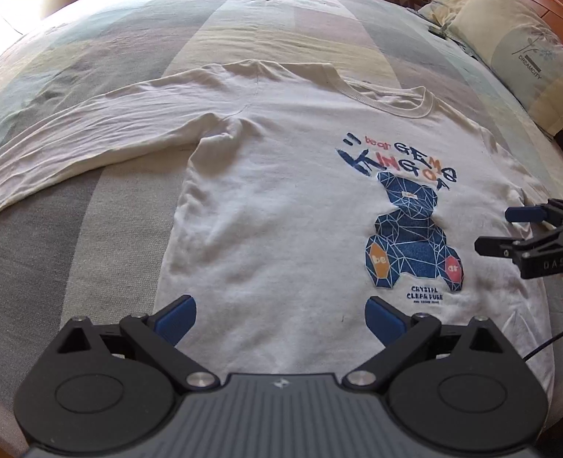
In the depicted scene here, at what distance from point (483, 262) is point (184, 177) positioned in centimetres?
28.7

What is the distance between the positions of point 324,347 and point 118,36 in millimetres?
590

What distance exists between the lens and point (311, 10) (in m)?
0.52

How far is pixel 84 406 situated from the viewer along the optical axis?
3.9 centimetres

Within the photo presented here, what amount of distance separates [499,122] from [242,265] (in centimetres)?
57.8

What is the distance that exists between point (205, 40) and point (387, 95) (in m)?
0.29

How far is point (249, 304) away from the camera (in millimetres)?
170

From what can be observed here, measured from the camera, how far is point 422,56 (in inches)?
18.45

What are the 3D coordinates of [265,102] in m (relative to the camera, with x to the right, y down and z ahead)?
(-0.017, -0.136, 0.273)

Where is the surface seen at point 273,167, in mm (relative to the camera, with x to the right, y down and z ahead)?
(-7, -53, 231)

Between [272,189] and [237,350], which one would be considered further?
[272,189]

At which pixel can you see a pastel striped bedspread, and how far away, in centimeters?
(100, 222), 18.1 centimeters

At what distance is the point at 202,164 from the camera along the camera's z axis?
0.692 feet

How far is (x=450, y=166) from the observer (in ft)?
0.90

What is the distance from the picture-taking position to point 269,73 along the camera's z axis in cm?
30.6

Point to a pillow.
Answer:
(523, 49)

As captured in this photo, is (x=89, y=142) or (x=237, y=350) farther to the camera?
(x=89, y=142)

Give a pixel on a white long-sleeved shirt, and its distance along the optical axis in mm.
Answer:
[284,193], 218 mm

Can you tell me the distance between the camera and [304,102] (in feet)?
0.94

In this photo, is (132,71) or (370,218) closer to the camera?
(370,218)
